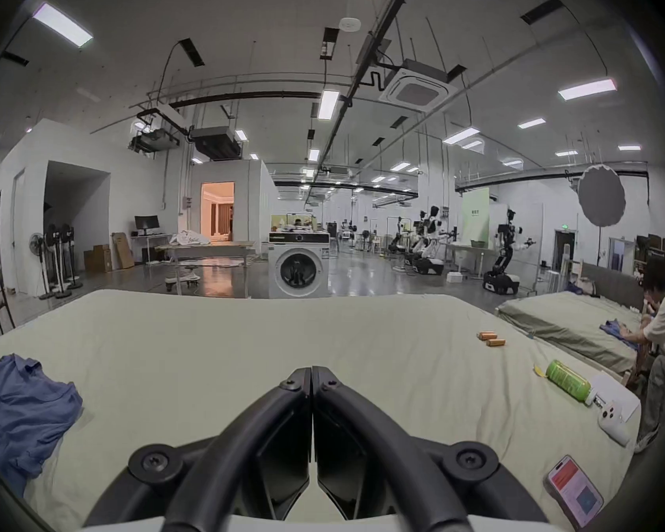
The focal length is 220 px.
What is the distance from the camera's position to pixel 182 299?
0.858 meters

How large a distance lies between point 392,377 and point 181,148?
742.7cm

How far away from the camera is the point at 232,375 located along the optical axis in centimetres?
42.2

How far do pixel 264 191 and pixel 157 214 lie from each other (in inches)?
140.69

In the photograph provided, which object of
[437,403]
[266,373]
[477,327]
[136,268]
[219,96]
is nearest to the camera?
[437,403]

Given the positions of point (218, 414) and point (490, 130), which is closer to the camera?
point (218, 414)

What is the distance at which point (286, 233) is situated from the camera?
2060 millimetres

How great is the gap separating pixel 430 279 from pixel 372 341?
425.0 centimetres

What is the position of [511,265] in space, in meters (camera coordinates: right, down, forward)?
(3.694, -0.044, 3.700)

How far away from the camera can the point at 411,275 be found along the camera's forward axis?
4.832 m

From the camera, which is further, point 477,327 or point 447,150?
point 447,150

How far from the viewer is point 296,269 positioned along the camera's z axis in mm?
2264

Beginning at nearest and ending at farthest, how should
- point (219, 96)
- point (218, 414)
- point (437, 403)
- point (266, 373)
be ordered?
point (218, 414) → point (437, 403) → point (266, 373) → point (219, 96)

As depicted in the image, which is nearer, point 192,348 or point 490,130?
point 192,348

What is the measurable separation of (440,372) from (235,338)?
56.2 cm

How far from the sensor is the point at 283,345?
0.582 m

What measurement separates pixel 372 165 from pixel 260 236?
211.24 inches

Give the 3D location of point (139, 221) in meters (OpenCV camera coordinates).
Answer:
(-4.748, -1.146, 4.097)

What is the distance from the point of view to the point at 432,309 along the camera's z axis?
3.012 ft

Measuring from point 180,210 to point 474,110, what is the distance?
379.03 inches

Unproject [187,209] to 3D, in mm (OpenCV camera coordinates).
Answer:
(-4476, -1810, 5862)

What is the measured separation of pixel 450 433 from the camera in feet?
0.914

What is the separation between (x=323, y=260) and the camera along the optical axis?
216.3 centimetres
